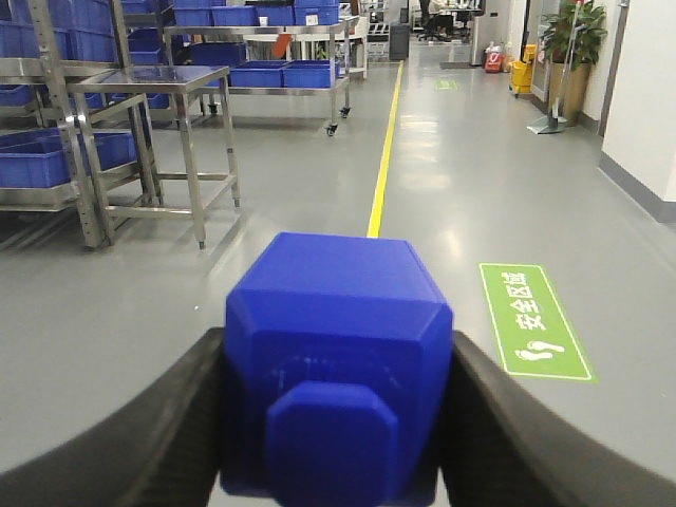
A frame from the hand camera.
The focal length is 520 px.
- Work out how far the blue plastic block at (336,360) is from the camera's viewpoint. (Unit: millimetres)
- 92 mm
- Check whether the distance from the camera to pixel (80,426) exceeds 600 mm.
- Yes
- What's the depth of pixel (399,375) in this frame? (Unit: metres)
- 0.092 m
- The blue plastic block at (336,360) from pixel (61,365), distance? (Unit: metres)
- 1.912 m
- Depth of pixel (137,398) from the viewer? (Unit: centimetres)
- 8.9 cm
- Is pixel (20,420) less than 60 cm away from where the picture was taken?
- No
